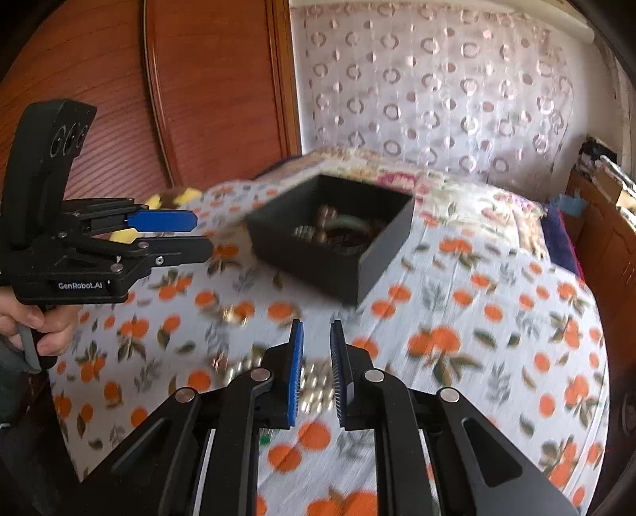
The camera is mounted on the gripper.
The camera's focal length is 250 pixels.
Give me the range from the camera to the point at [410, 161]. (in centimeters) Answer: 183.8 cm
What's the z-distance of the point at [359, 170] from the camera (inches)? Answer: 45.9 in
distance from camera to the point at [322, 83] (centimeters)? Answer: 172.4 cm
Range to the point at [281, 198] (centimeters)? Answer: 25.6 cm
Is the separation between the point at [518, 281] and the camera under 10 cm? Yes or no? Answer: no
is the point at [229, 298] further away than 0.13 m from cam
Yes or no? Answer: yes
